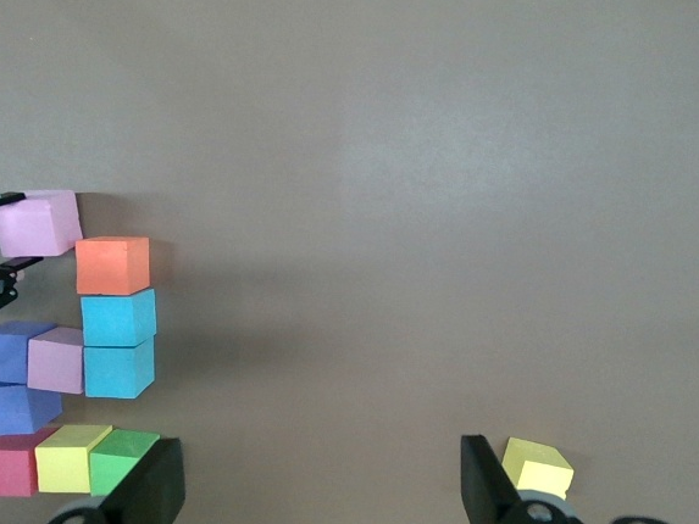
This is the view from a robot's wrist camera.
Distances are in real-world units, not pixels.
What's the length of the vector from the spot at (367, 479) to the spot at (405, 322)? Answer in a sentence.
My estimate is 221 millimetres.
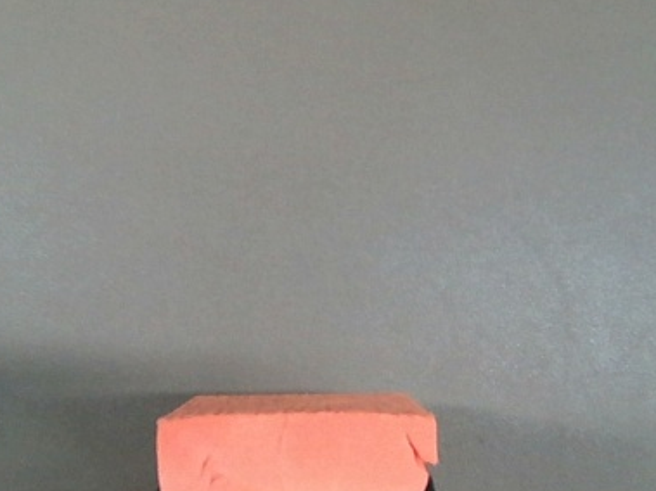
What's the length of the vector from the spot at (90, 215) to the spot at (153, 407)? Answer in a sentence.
My estimate is 72 millimetres.
